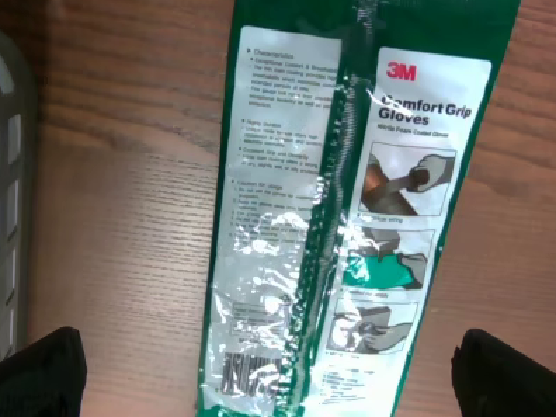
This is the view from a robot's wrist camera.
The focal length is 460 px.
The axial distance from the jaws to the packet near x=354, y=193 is 6.0 in.
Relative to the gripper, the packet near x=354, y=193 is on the right.
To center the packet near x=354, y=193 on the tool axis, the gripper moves 2.0 in right and 1.5 in down.
